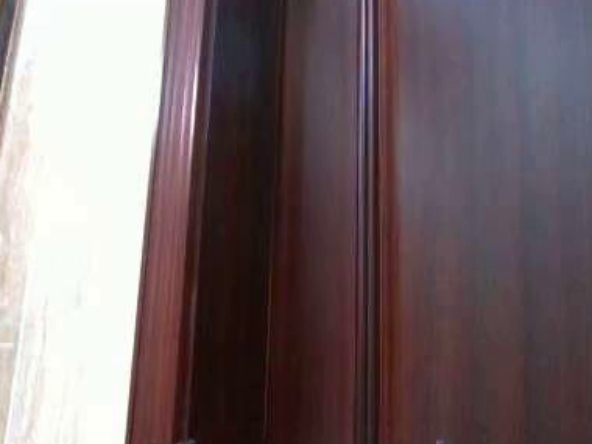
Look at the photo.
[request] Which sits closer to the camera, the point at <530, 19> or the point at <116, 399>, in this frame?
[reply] point at <530, 19>
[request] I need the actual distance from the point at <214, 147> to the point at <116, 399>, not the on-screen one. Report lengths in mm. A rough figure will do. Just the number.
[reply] 264
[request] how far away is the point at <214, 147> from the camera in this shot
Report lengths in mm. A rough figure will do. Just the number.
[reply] 538
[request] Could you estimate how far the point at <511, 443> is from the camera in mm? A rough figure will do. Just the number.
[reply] 350
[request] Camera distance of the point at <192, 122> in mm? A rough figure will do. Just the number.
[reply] 522
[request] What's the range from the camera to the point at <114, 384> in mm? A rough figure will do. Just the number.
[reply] 619
